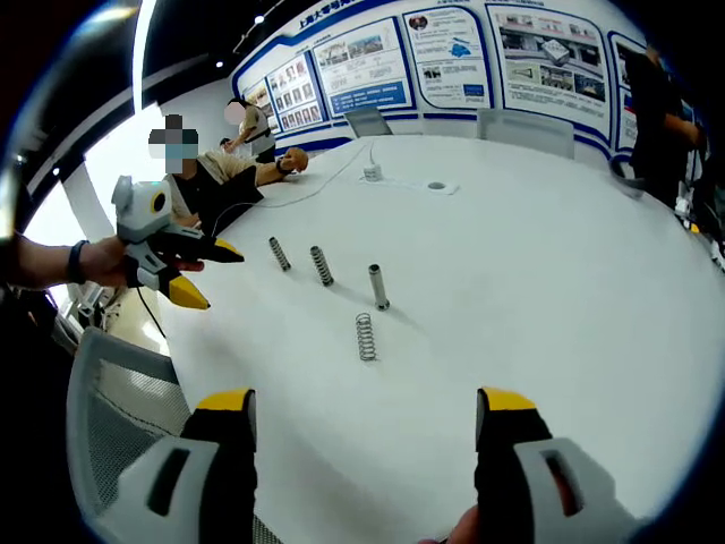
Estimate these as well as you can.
The surface at (271, 91) to the surface at (218, 401), how far?
(A) 581 cm
(B) 834 cm
(C) 405 cm
(C) 405 cm
Is the surface at (320, 194) less than 100 cm out from the lens?
(A) Yes
(B) No
(A) Yes
Is the surface at (489, 278) nearer the camera than the surface at (442, 84), or is it the reverse?
(A) the surface at (442, 84)
(B) the surface at (489, 278)
(B) the surface at (489, 278)
The surface at (218, 401) is how far from the camera?
(A) 22 cm
(B) 8 cm
(C) 5 cm
(D) 14 cm
(B) 8 cm
Compared with the surface at (514, 256), is the surface at (271, 91) farther from the camera?
(A) No
(B) Yes
(B) Yes
